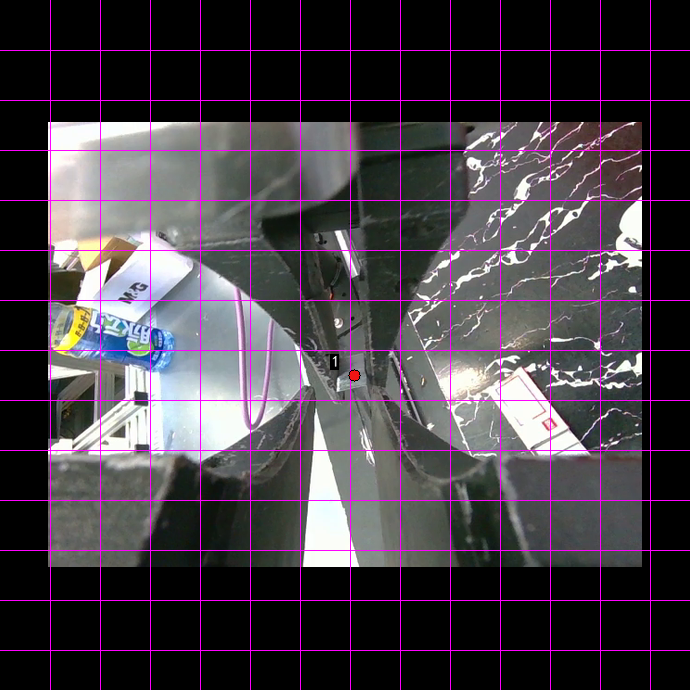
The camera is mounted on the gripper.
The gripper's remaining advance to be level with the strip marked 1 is 0.011 m.
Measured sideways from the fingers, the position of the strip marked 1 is 0.004 m right.
